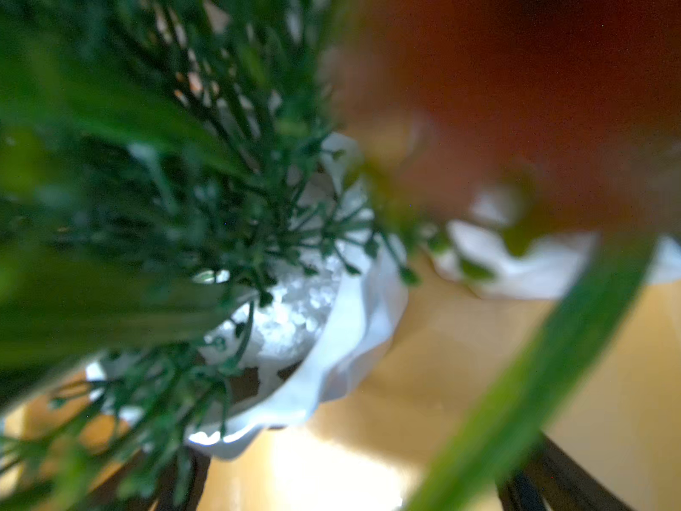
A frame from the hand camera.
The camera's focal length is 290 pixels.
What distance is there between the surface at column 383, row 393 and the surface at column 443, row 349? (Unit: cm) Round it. 3 cm
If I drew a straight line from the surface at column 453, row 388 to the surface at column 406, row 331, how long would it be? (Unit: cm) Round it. 3 cm
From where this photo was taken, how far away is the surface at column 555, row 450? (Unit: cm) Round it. 7 cm
